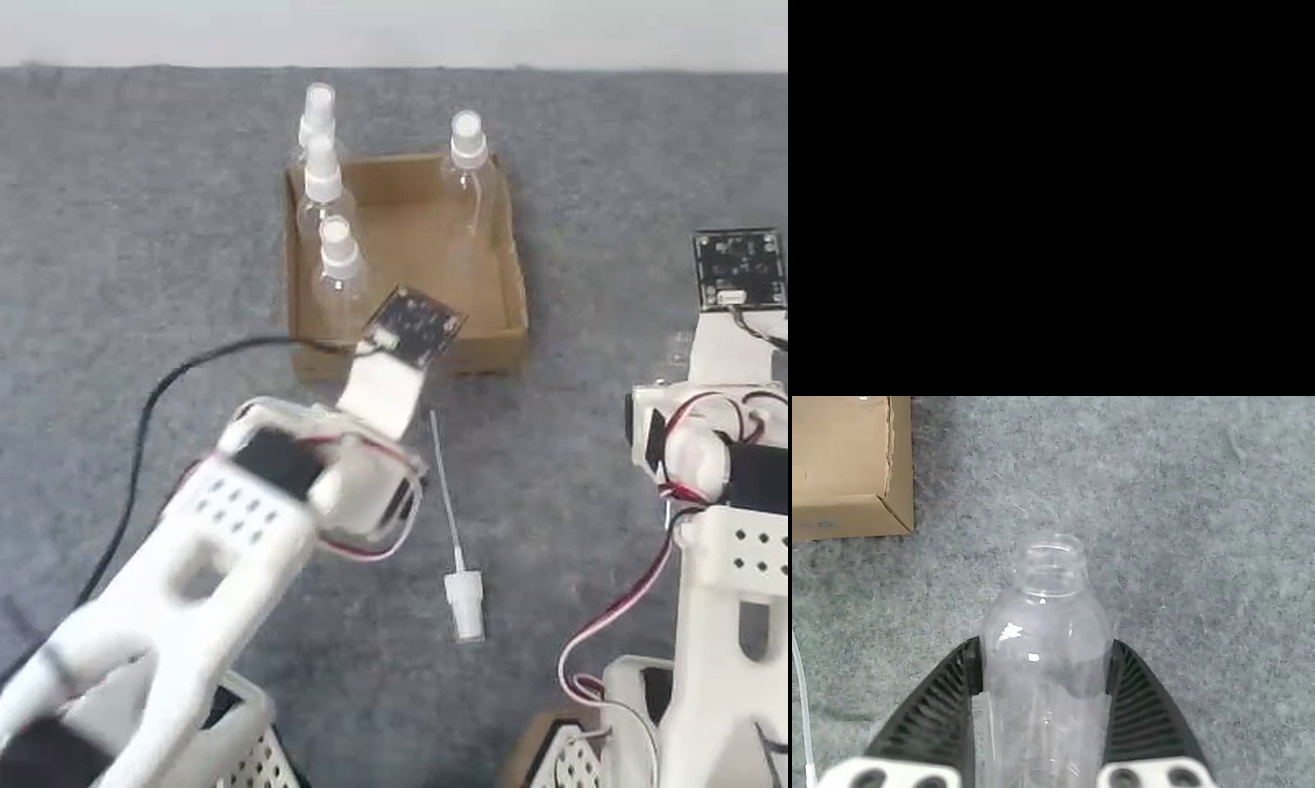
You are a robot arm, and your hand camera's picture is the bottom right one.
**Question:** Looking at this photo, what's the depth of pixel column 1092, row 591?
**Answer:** 22.7 cm

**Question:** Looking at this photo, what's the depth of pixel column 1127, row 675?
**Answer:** 11.5 cm

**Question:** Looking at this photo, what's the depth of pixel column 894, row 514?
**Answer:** 19.2 cm

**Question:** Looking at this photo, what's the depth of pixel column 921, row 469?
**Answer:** 23.3 cm

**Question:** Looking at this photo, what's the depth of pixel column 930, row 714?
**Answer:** 9.4 cm

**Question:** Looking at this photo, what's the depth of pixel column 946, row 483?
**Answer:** 23.3 cm

